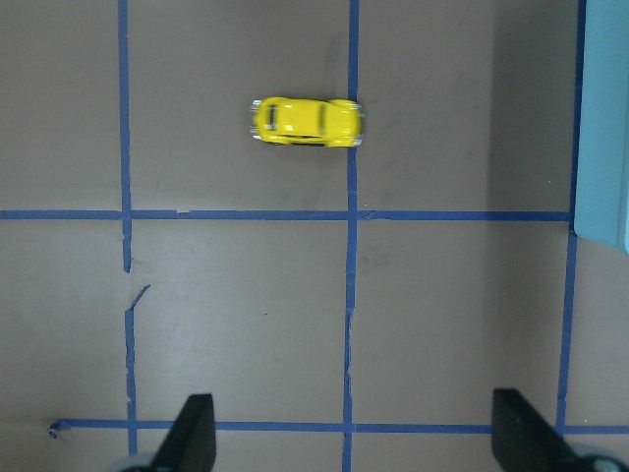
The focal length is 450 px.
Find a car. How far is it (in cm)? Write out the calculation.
Location: (307, 122)
Edges: (253, 119), (361, 124)
Span in pixels = √((361 - 253)² + (124 - 119)²) = 108 px
Actual span ≈ 11.3 cm
Depth = focal length · actual span / span in pixels = 450 · 11.3 / 108 = 47.1 cm
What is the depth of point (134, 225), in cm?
50.0
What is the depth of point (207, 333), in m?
0.51
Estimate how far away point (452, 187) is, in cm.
49.2
